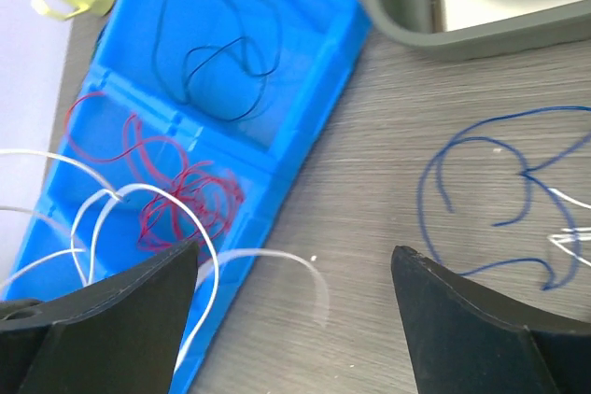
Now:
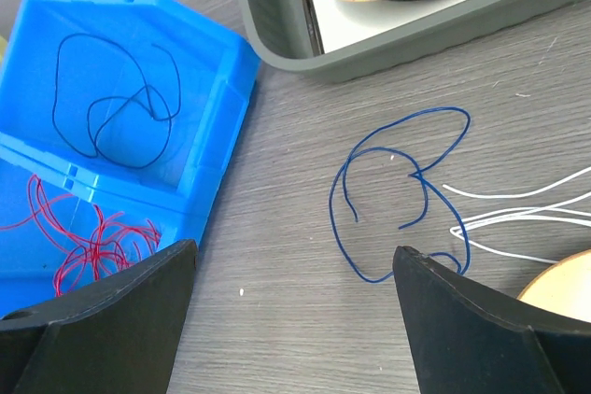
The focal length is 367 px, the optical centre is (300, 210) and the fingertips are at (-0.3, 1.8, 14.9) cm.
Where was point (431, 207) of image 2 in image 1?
[532, 210]
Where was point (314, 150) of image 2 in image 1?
[411, 130]
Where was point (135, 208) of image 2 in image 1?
[227, 162]
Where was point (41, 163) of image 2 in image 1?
[145, 106]
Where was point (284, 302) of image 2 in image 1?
[355, 276]
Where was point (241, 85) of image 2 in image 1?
[348, 52]
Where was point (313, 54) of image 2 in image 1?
[431, 28]
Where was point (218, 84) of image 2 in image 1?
[326, 48]
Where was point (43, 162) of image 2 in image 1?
[147, 105]
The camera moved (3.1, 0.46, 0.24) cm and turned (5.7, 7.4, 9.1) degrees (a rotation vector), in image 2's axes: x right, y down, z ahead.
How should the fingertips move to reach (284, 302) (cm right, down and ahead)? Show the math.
Match in image 1: (355, 276)
Lens distortion: small
With the camera's turn undone = (355, 276) rotated by (-5.7, -7.4, -9.1) degrees = (321, 307)
Shift in x = 321 - 284 = 37 px
Pixels from centre = 321 - 300 = 21 px
Depth = (focal length * move right - pixels from centre * move ahead) / shift = (367 * 3.1 - 21 * 0.24) / 37 = (1137.7 - 5.04) / 37 = 1132.66 / 37 = 30.6 cm
Right of the camera = (x - centre x) * depth / focal length = (284 - 300) * 30.6 / 367 = -1.3 cm
Down from the camera = (y - centre y) * depth / focal length = (302 - 210) * 30.6 / 367 = 7.7 cm
Offset = (right, down, depth) - fingertips = (-1.3, 7.7, 30.6) - (-0.3, 1.8, 14.9) = (-1.0, 5.9, 15.7) cm
Would closing now pinch that exact spot? no
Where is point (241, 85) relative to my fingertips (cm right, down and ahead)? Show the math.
Match in image 1: (348, 52)
Lens distortion: small
With the camera's turn undone = (348, 52) rotated by (-5.7, -7.4, -9.1) degrees = (278, 92)
Shift in x = 278 - 241 = 37 px
Pixels from centre = 278 - 300 = -22 px
Depth = (focal length * move right - pixels from centre * move ahead) / shift = (367 * 3.1 - (-22) * 0.24) / 37 = (1137.7 - (-5.28)) / 37 = 1142.98 / 37 = 30.9 cm
Right of the camera = (x - centre x) * depth / focal length = (241 - 300) * 30.9 / 367 = -5.0 cm
Down from the camera = (y - centre y) * depth / focal length = (85 - 210) * 30.9 / 367 = -10.5 cm
Offset = (right, down, depth) - fingertips = (-5.0, -10.5, 30.9) - (-0.3, 1.8, 14.9) = (-4.7, -12.3, 16.0) cm
Would closing now pinch that exact spot? no
